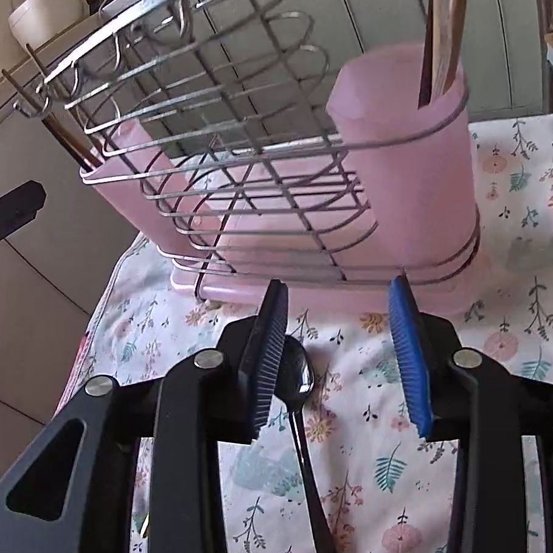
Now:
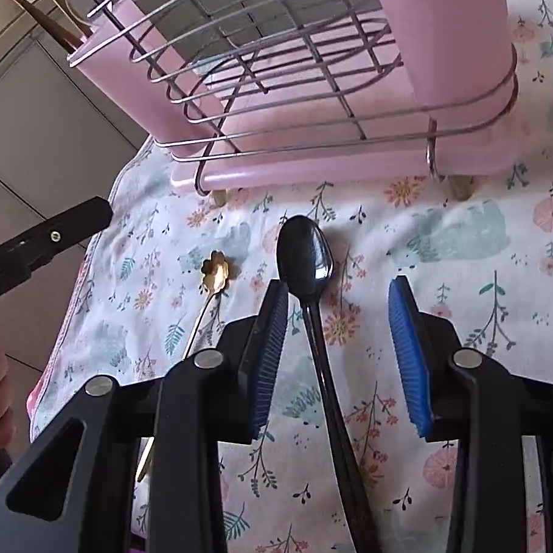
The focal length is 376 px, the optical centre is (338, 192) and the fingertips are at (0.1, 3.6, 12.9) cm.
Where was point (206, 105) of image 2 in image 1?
[206, 224]
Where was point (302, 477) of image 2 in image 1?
[286, 540]
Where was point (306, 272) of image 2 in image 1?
[291, 383]
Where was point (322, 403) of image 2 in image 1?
[303, 485]
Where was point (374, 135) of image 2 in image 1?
[353, 278]
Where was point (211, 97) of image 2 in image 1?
[210, 217]
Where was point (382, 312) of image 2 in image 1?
[354, 419]
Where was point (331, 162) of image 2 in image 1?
[315, 292]
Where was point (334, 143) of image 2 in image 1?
[319, 280]
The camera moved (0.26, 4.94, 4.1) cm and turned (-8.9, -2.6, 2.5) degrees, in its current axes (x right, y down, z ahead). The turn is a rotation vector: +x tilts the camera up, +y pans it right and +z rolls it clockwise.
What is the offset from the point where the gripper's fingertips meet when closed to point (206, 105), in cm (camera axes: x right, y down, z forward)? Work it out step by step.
Same point in image 1: (206, 224)
Lens distortion: too large to triangulate
Estimated depth ≈ 27.1 cm
Right of the camera ≈ -10.2 cm
Down from the camera ≈ -6.7 cm
From the fingertips = (right, down, depth) - fingertips = (-10.2, -6.7, 27.1) - (0.1, 3.6, 12.9) = (-10.3, -10.3, 14.2) cm
If I closed now, would that point be between the fingertips? no
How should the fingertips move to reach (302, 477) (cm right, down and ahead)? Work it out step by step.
Same point in image 1: (286, 540)
Lens distortion: too large to triangulate
Estimated depth ≈ 14.9 cm
Right of the camera ≈ -1.9 cm
Down from the camera ≈ 14.5 cm
From the fingertips = (right, down, depth) - fingertips = (-1.9, 14.5, 14.9) - (0.1, 3.6, 12.9) = (-2.0, 10.9, 2.0) cm
If I closed now, would that point be between the fingertips? no
